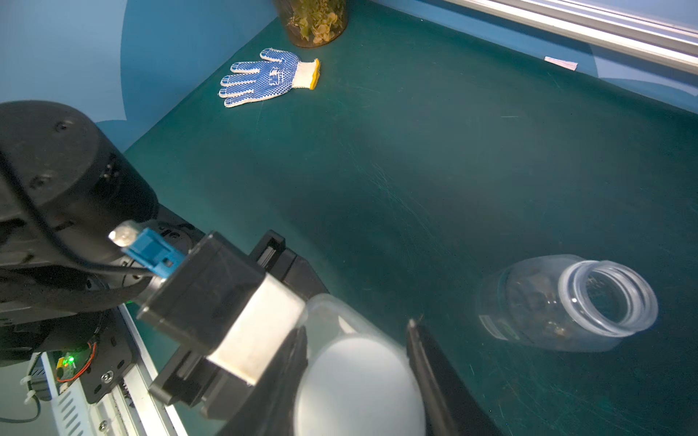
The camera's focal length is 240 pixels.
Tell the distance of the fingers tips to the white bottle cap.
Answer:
2.3 cm
